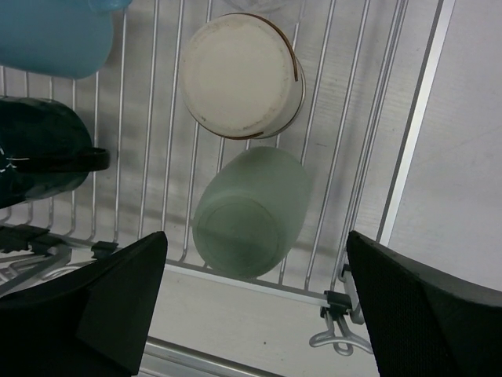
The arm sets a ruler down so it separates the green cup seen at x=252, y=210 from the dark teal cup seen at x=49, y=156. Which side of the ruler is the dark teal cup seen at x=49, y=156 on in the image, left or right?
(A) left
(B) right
A
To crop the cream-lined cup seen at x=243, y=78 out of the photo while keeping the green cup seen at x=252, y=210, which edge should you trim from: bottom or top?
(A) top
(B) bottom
A
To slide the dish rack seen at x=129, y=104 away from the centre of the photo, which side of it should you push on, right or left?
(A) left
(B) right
B
